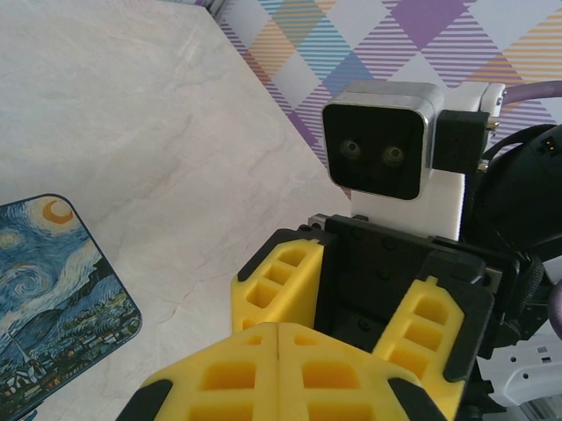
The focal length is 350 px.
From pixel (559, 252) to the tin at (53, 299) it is 31.5 centimeters.
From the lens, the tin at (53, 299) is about 23.1 centimeters away.
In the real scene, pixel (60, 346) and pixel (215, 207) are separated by 26.9 centimeters, point to point.
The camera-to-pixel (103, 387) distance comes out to 28.8 centimeters.
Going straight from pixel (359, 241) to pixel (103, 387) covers 26.1 centimeters.
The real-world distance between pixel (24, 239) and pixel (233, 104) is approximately 43.9 centimeters.
